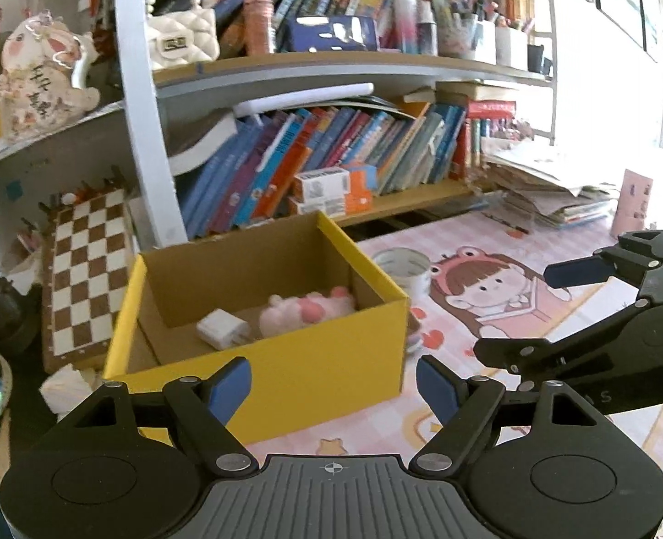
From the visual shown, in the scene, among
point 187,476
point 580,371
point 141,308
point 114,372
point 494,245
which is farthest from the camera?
point 494,245

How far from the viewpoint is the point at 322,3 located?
46.7cm

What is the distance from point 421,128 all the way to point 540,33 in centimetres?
49.2

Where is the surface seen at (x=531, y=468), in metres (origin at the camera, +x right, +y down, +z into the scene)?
(0.039, 0.038, 0.050)

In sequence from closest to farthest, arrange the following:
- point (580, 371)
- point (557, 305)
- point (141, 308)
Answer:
point (580, 371) < point (141, 308) < point (557, 305)

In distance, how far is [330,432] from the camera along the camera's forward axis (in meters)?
0.283

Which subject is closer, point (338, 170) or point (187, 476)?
point (187, 476)

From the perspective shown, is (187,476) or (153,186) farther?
(153,186)

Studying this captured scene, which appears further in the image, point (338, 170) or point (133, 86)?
point (338, 170)

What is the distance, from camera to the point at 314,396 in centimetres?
26.5

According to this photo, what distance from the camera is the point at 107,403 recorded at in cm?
7.5

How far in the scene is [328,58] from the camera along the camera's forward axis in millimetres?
456

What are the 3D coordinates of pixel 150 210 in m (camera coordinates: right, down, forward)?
(-0.253, -0.084, 0.427)

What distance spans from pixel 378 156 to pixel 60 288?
0.600 m

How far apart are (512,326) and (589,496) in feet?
1.272

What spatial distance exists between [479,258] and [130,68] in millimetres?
589

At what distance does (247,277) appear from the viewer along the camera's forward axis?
0.430 meters

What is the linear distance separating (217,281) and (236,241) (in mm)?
58

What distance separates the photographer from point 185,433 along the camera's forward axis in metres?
0.067

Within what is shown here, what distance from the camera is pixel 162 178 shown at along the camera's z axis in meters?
0.415

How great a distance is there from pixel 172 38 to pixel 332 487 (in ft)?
1.663

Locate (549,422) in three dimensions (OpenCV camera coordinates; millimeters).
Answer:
(52, 36, 63)

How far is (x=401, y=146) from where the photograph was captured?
2.105 feet
